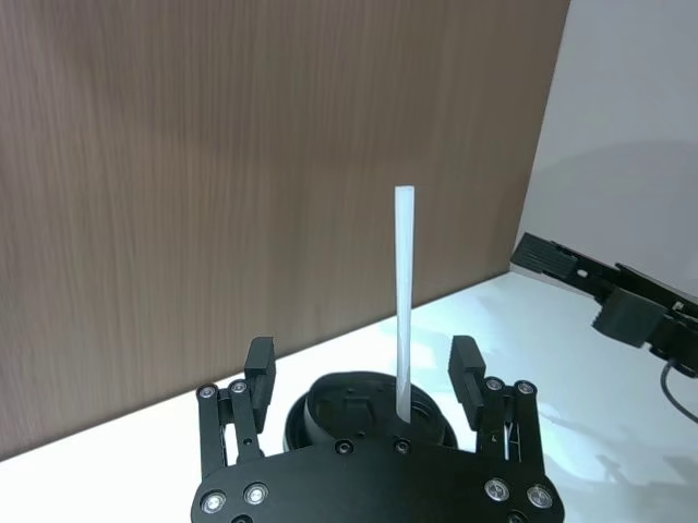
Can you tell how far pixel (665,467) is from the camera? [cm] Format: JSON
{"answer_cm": 39.7}
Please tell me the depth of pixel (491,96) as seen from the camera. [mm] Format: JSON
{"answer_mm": 558}
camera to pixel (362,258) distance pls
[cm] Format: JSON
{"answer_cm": 49.5}
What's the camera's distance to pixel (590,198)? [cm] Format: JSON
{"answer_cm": 63.0}
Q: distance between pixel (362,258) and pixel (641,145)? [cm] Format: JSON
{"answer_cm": 41.4}
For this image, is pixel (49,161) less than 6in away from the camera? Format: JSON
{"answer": false}
